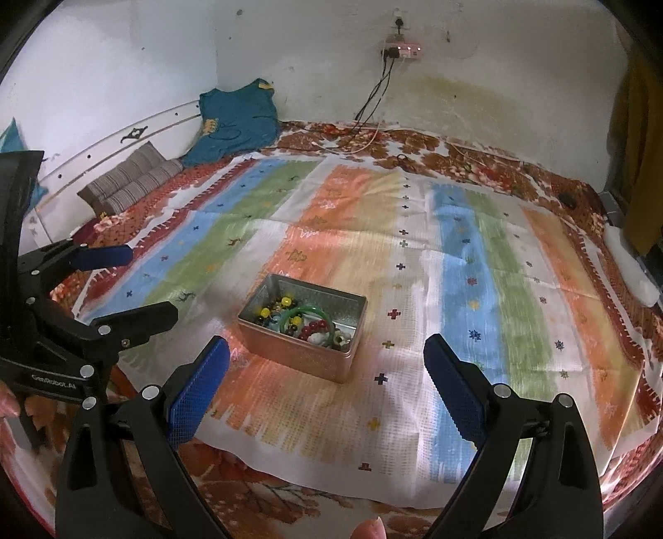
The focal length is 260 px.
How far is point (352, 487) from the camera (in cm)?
18.0
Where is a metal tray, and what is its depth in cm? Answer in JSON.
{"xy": [327, 363], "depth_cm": 27.2}
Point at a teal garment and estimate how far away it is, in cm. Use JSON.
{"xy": [243, 118], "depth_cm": 96.0}
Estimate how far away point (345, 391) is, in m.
0.283
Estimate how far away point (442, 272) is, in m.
0.442
